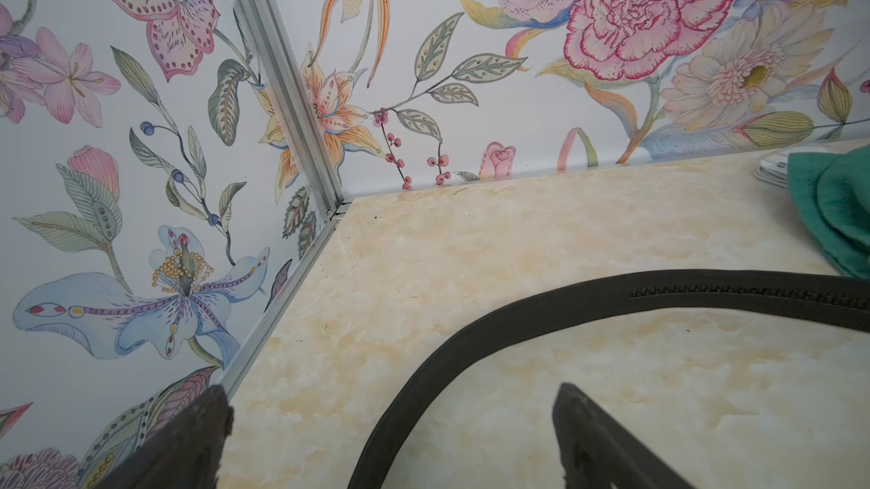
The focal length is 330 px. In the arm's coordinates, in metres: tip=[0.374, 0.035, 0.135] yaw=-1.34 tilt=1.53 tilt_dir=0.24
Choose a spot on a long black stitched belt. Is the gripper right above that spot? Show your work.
Long black stitched belt: at (563, 313)
Where the gripper would land: below the picture
Offset right in the picture ≈ 0.103 m
Offset up in the picture ≈ 0.126 m
Picture right, in the arm's axes = (cos(yaw), sin(yaw)) = (cos(-1.34), sin(-1.34)) = (0.229, -0.973)
Picture up, in the arm's axes = (-sin(yaw), cos(yaw)) = (0.973, 0.229)
Move = offset right × picture right + offset up × picture up = 0.103 × (0.229, -0.973) + 0.126 × (0.973, 0.229) = (0.146, -0.071) m
Target = tip + move = (0.374, 0.035) + (0.146, -0.071) = (0.520, -0.036) m
Length of the move = √(0.146² + (-0.071)²) = 0.162 m
Lined up (within 0.02 m)? 0.162 ≥ 0.02, so no
